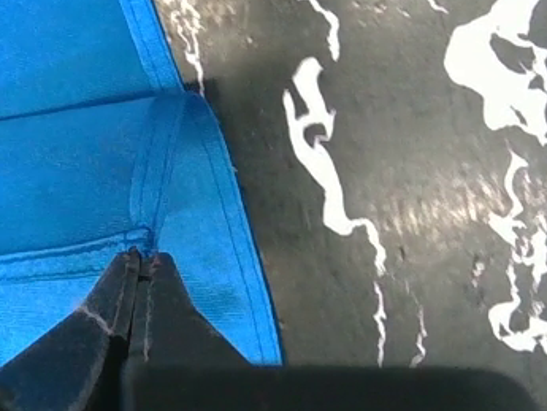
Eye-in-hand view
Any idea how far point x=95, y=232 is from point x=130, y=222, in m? I get 0.012 m.
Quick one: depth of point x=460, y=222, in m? Close to 0.208 m.
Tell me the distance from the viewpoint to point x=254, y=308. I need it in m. 0.214 m from the camera.
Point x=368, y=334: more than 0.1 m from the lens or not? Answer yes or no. yes
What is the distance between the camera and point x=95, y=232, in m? That's 0.202 m.
